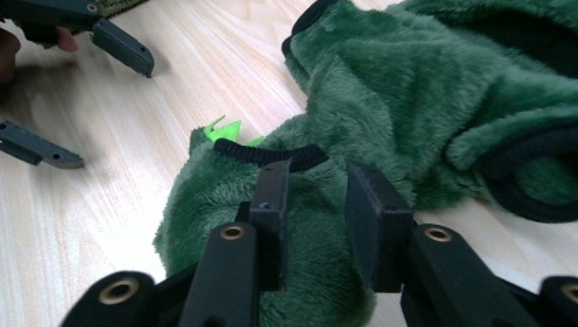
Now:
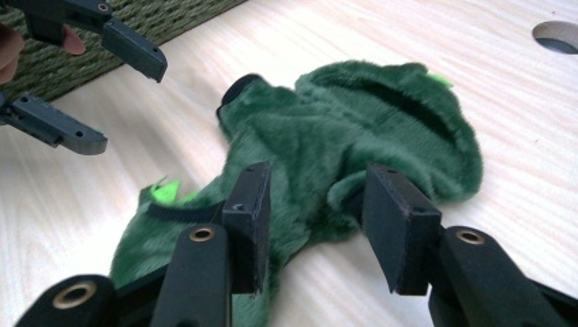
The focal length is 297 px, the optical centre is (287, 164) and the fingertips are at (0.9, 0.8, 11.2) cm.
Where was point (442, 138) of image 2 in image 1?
out of view
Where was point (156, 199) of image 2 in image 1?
[213, 141]
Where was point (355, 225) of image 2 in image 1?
[472, 190]
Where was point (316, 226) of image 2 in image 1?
[424, 189]
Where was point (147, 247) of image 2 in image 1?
[220, 193]
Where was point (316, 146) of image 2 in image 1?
[446, 77]
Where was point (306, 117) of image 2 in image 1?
[426, 41]
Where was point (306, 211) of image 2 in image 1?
[421, 166]
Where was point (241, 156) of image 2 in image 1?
[331, 89]
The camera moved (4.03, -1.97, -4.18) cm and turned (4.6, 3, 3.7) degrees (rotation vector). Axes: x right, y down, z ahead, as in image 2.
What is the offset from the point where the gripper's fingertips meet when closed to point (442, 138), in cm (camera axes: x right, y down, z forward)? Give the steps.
In image 1: out of view, so can't triangulate
Depth ≈ 20.6 cm
Right of the camera = (x − centre x) × depth ÷ focal length = (442 − 287) × 20.6 ÷ 297 = 10.8 cm
Down from the camera = (y − centre y) × depth ÷ focal length = (138 − 164) × 20.6 ÷ 297 = -1.8 cm
From the fingertips = (right, down, depth) − fingertips = (10.8, -1.8, 20.6) − (0.9, 0.8, 11.2) = (9.9, -2.6, 9.4) cm
If I closed now, would that point be between the fingertips? no
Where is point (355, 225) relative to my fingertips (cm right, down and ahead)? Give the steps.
In image 1: (472, 190)
Lens distortion: small
Without the rotation = (472, 190) rotated by (-4.6, -3, -3.7) degrees = (455, 202)
Shift in x = 455 − 355 = 100 px
Pixels from centre = 455 − 287 = 168 px
Depth = (focal length × move right − pixels from centre × move ahead) ÷ shift = (297 × 4.03 − 168 × (-4.18)) ÷ 100 = (1196.91 − (-702.24)) ÷ 100 = 1899.15 ÷ 100 = 19.0 cm
Right of the camera = (x − centre x) × depth ÷ focal length = (355 − 287) × 19.0 ÷ 297 = 4.4 cm
Down from the camera = (y − centre y) × depth ÷ focal length = (225 − 164) × 19.0 ÷ 297 = 3.9 cm
From the fingertips = (right, down, depth) − fingertips = (4.4, 3.9, 19.0) − (0.9, 0.8, 11.2) = (3.5, 3.1, 7.8) cm
If I closed now, would that point be between the fingertips? no
